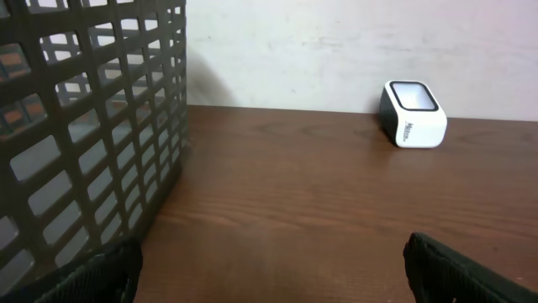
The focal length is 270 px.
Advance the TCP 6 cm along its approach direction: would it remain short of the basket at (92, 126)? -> Yes.
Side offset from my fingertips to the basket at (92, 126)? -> Left 0.117 m.
